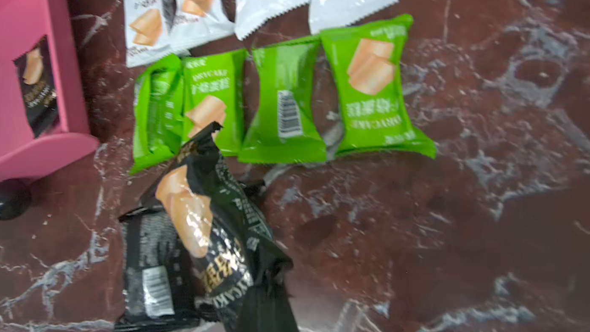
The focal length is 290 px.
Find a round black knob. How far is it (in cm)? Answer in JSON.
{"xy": [8, 198], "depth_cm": 22.3}
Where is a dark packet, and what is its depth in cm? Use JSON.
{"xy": [34, 65], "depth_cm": 24.8}
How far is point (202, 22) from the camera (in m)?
0.210
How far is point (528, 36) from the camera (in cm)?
16.3
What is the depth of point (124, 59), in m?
0.253
